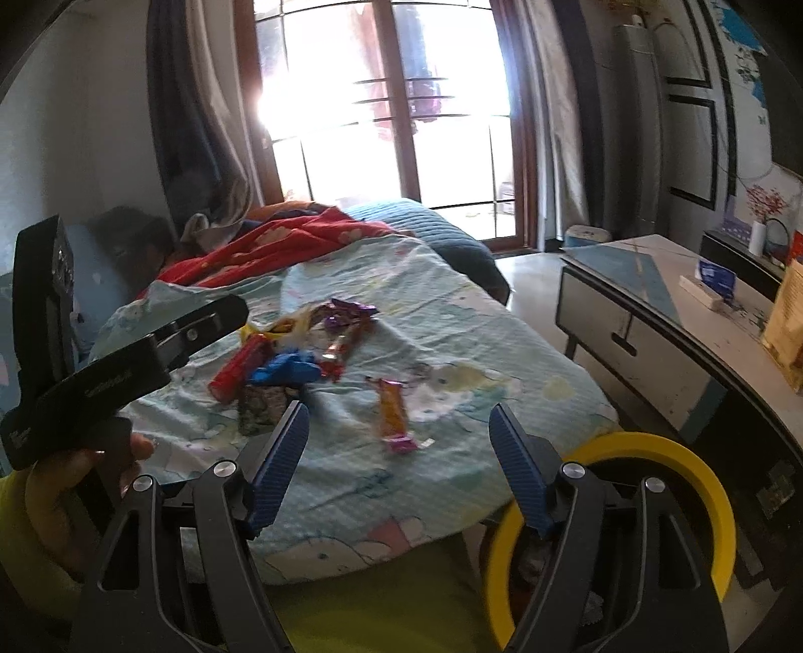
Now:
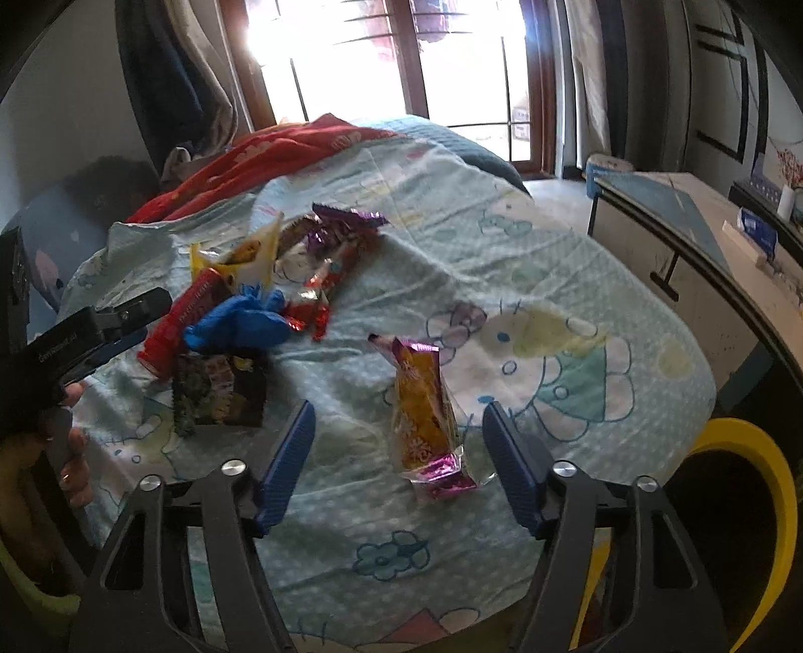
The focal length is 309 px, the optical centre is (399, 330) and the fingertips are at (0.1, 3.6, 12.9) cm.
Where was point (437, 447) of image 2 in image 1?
[398, 428]
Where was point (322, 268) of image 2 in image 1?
[338, 340]
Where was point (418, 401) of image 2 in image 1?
[389, 406]
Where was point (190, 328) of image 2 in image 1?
[262, 368]
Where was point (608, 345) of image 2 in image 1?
[508, 383]
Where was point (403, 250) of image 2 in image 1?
[388, 331]
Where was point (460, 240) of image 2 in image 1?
[425, 324]
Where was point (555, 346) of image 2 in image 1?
[473, 385]
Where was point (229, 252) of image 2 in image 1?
[271, 324]
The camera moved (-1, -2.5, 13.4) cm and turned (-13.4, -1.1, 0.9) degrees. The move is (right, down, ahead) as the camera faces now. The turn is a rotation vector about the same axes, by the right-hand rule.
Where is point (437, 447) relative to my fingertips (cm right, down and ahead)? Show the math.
Same point in image 1: (398, 428)
Lens distortion: small
Without the rotation = (398, 428) rotated by (13.4, 1.1, -0.9) degrees = (405, 353)
Shift in y = 353 - 447 = -94 px
Pixels from centre = 353 - 330 = 23 px
Depth = (focal length * move down - pixels from centre * move ahead) / shift = (309 * (-2.5) - 23 * 13.4) / (-94) = (-772.5 - 308.2) / (-94) = -1080.7 / (-94) = 11.5 cm
Right of the camera ≈ 1.5 cm
Down from the camera ≈ 4.6 cm
Offset = (right, down, depth) - fingertips = (1.5, 4.6, 11.5) - (0.1, 3.6, 12.9) = (1.4, 1.0, -1.4) cm
Between the fingers? yes
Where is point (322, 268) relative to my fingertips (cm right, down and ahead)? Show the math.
Same point in image 1: (338, 340)
Lens distortion: small
Without the rotation = (338, 340) rotated by (13.4, 1.1, -0.9) degrees = (343, 268)
Shift in x = 343 - 322 = 21 px
Pixels from centre = 343 - 399 = -56 px
Depth = (focal length * move right - pixels from centre * move ahead) / shift = (309 * (-1) - (-56) * 13.4) / 21 = (-309 - (-750.4)) / 21 = 441.4 / 21 = 21.0 cm
Right of the camera ≈ -5.4 cm
Down from the camera ≈ -4.3 cm
Offset = (right, down, depth) - fingertips = (-5.4, -4.3, 21.0) - (0.1, 3.6, 12.9) = (-5.5, -7.9, 8.1) cm
Between the fingers? no
